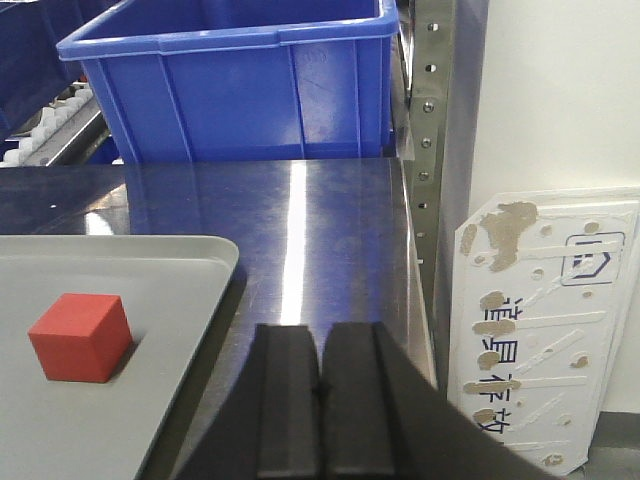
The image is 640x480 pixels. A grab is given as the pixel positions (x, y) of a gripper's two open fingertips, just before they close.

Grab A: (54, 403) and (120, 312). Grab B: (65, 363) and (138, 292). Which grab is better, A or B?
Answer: A

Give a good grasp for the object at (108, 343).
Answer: [[22, 397], [156, 323]]

